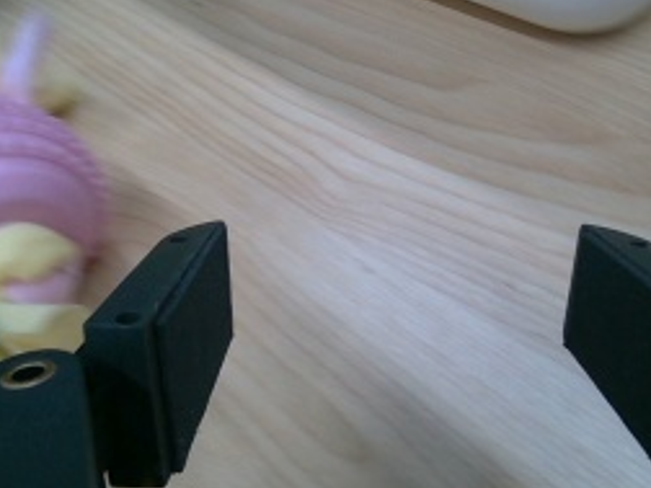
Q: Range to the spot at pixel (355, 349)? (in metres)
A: 0.149 m
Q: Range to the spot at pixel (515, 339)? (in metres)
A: 0.144 m
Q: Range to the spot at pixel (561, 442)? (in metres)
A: 0.128 m
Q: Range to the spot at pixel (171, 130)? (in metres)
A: 0.211 m
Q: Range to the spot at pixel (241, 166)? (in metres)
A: 0.194 m
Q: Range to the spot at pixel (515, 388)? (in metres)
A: 0.137 m
